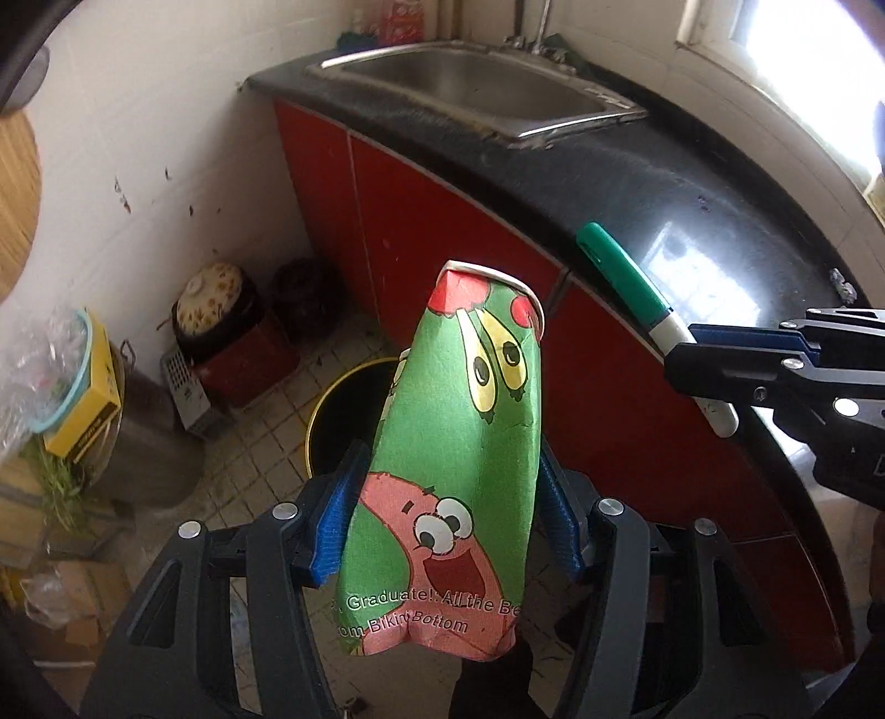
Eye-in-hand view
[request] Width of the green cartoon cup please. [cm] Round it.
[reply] 4 cm
